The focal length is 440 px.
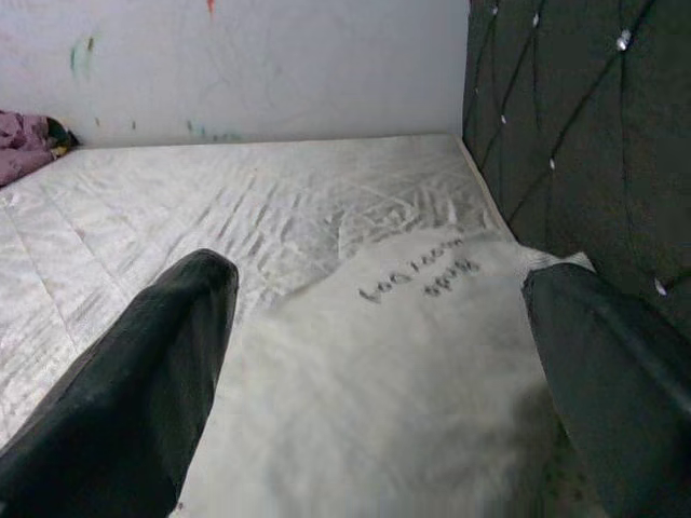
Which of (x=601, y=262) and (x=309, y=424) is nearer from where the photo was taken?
(x=309, y=424)

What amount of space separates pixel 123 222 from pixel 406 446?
2.836 feet

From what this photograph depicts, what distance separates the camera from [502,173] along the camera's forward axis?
85.8cm

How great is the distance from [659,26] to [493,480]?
15.85 inches

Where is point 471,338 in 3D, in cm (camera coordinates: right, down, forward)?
(10.9, 7.3, 37.7)

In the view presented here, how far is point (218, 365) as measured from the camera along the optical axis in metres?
0.091

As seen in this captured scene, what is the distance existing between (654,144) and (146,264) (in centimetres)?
77.6

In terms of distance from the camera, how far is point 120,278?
2.550 ft

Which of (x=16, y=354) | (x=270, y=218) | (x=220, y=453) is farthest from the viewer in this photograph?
(x=270, y=218)

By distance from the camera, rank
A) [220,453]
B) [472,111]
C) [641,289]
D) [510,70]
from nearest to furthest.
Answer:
1. [220,453]
2. [641,289]
3. [510,70]
4. [472,111]

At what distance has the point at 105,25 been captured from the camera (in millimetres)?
1253

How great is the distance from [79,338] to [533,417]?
24.60 inches

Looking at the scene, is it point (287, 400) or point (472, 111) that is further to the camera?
point (472, 111)

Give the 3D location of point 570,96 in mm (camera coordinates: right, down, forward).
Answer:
(287, -200, 555)

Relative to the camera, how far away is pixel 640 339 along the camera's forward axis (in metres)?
0.067

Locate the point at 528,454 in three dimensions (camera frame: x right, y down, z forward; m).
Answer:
(0.141, 0.154, 0.334)

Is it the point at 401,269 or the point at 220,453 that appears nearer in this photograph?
the point at 220,453

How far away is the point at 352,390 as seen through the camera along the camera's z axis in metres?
0.334

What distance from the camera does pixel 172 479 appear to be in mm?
70

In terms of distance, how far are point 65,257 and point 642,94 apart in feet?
3.118

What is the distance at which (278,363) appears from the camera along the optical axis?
369mm

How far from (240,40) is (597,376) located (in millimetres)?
1358

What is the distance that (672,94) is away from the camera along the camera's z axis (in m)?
0.367
